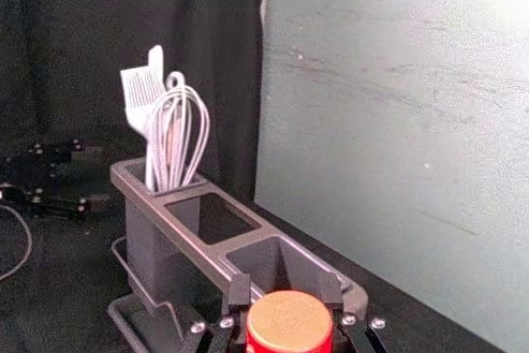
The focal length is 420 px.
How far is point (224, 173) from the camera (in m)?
1.087
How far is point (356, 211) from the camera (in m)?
0.884
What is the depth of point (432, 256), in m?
0.775
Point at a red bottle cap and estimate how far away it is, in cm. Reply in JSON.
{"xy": [288, 333], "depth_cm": 12.0}
